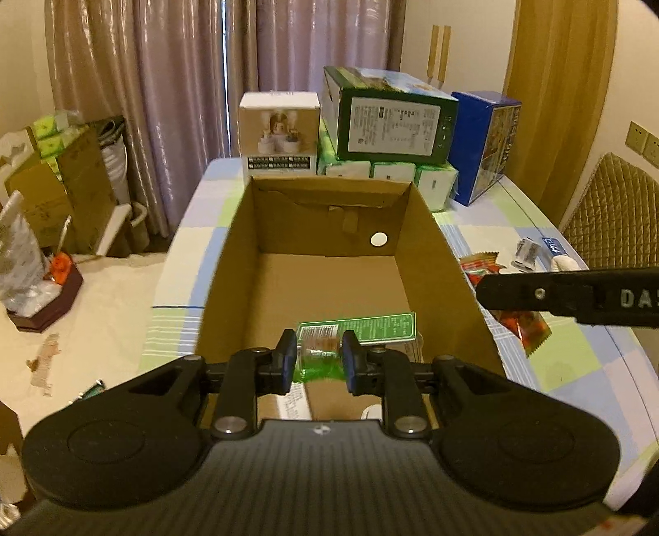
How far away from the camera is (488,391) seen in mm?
73

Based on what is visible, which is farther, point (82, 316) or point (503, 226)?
point (82, 316)

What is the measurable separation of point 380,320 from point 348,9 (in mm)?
1468

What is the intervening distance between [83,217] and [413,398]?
115.5 centimetres

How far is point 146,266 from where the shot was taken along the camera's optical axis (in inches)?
31.35

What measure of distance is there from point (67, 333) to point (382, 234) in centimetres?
81.4

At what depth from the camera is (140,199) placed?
146.2 centimetres

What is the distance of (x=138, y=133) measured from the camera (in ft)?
4.008

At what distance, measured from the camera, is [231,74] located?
1177mm

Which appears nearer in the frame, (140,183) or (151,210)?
(140,183)

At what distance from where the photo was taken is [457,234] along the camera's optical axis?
1.708ft

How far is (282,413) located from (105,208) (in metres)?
1.211

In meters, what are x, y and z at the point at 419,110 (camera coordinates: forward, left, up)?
(0.438, -0.158, 0.244)

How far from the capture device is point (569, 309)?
0.314ft

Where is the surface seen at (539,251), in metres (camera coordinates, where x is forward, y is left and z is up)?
(0.500, -0.433, 0.020)

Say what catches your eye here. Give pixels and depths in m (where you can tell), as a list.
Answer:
- red packet [521, 326]: 0.134 m
- green box [371, 328]: 0.267 m
- chair [614, 206]
- open cardboard box [441, 264]: 0.299 m
- small green-wrapped candy [317, 361]

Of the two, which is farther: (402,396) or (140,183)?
(140,183)

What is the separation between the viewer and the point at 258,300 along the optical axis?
387mm
